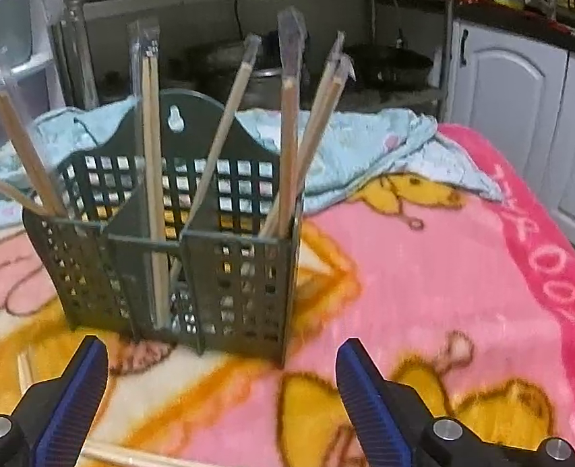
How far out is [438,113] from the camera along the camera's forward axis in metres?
1.399

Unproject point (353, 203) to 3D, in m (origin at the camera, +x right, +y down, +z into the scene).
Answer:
(0.071, -0.032, 0.442)

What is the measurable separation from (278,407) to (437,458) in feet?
0.617

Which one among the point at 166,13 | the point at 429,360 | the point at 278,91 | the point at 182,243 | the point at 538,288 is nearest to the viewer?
the point at 182,243

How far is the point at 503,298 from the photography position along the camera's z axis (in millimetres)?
323

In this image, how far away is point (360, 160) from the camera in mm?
488

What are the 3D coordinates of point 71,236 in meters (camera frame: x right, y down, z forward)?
(-0.133, 0.001, 0.233)

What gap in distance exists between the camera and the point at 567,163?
1083 mm

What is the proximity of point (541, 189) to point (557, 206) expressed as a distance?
80 millimetres

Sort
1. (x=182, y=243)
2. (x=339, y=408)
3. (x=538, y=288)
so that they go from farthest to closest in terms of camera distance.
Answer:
(x=538, y=288)
(x=339, y=408)
(x=182, y=243)

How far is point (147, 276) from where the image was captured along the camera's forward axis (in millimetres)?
249

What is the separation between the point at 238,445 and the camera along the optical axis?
223 mm

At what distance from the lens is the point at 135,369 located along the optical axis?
0.263 m

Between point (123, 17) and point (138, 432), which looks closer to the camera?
point (138, 432)

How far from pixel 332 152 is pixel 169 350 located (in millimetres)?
309

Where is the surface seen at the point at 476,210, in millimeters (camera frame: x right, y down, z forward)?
(211, -26, 428)

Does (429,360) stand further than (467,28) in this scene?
No

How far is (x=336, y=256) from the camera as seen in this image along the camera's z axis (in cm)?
37.0

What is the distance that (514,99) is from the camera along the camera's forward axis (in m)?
1.158

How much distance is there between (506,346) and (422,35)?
136.3cm

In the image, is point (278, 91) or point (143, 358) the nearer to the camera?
point (143, 358)

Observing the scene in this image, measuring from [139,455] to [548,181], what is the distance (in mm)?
1385

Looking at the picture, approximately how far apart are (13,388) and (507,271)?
0.429 m
